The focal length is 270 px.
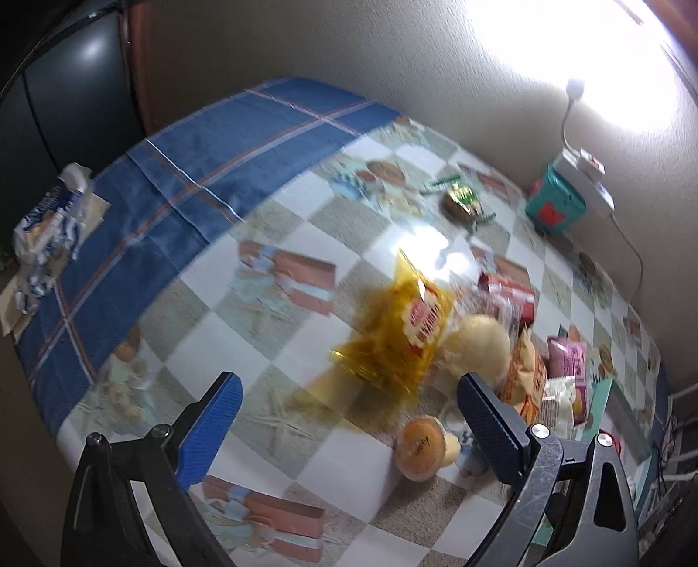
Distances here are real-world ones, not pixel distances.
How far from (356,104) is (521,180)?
32.4 cm

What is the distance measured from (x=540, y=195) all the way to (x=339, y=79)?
43.2 centimetres

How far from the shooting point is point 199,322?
7.56 inches

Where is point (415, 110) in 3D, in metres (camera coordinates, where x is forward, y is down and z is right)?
(0.385, -0.342, 0.123)

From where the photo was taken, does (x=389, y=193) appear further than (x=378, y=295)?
Yes

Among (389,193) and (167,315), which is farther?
(389,193)

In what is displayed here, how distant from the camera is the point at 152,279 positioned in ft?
0.649

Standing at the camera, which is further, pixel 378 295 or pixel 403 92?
pixel 403 92

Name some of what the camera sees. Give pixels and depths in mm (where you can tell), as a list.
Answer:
- crumpled blue-and-white wrapper [48, 227]
- yellow packet [402, 332]: 174 mm
- orange jelly cup [421, 447]: 158 mm
- green-wrapped snack [463, 199]: 285 mm

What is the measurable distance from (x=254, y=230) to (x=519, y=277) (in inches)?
11.87

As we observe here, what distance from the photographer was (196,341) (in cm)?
18.5

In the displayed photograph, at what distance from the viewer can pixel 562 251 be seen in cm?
32.7

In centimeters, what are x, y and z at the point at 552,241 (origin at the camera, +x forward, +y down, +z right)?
(33.1, -9.3, 33.0)

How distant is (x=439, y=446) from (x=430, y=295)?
4.17 inches

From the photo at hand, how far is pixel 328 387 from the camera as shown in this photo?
0.628 feet

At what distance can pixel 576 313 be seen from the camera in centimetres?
27.6

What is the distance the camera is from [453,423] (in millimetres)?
194

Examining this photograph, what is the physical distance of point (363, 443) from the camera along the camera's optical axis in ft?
0.581
